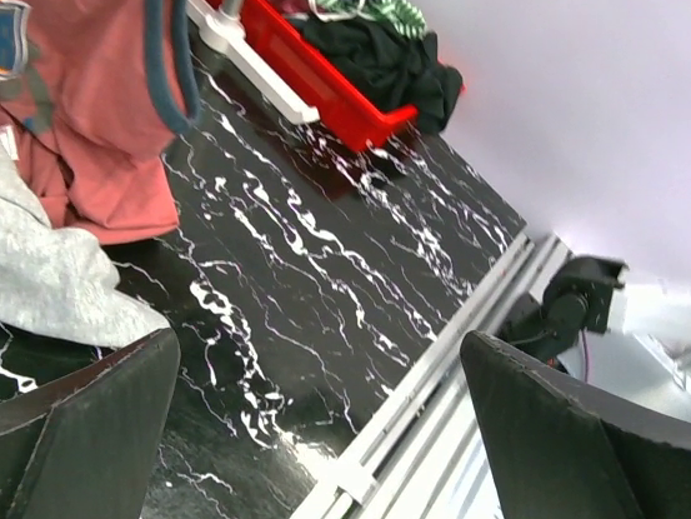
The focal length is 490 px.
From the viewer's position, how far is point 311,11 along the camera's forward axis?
0.68 meters

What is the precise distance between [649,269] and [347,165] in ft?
1.71

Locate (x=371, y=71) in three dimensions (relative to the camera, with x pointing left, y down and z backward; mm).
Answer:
(-34, -248, -653)

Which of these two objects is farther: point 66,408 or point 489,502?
point 489,502

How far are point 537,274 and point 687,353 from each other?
0.983 feet

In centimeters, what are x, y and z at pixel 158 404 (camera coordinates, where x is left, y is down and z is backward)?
(4.9, 3.8, -12.5)

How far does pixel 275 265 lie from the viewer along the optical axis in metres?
0.50

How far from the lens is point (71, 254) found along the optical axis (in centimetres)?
33.7

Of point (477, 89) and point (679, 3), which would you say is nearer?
point (679, 3)

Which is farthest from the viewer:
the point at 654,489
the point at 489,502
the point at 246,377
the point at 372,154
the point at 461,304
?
the point at 372,154

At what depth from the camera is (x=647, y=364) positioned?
30.25 inches

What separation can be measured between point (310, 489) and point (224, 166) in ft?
1.15

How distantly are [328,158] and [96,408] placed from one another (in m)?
0.59

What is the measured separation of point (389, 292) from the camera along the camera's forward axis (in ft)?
1.86

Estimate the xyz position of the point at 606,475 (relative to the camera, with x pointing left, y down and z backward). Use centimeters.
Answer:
(-3.9, 3.2, -7.2)

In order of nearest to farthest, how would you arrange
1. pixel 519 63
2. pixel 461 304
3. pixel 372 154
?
pixel 461 304, pixel 372 154, pixel 519 63

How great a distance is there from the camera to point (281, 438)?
1.307 feet

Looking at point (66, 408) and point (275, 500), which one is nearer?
point (66, 408)

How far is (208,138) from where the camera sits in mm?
562

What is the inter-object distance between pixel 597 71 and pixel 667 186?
0.653 feet

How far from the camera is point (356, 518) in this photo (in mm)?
393

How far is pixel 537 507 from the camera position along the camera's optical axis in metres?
0.10

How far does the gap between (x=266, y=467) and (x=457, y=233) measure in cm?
44.8
